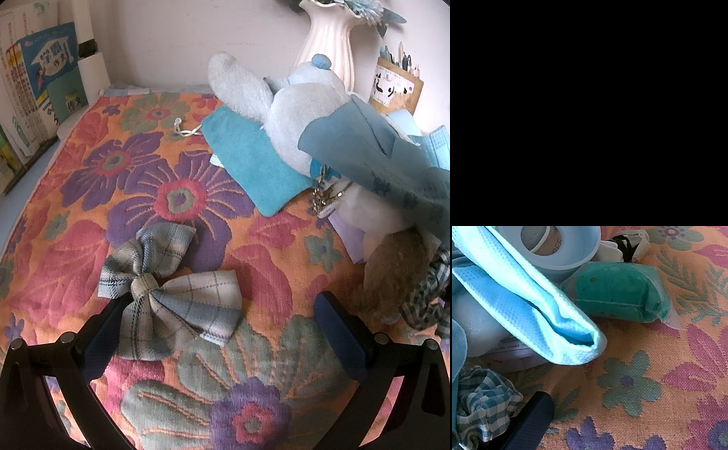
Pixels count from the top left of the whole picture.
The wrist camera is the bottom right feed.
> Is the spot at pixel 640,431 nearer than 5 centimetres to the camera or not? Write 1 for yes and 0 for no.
0
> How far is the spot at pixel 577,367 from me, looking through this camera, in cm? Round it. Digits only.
13
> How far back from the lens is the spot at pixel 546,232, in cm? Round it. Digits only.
13
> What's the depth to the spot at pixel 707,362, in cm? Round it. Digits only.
11
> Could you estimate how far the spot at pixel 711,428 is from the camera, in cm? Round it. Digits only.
9
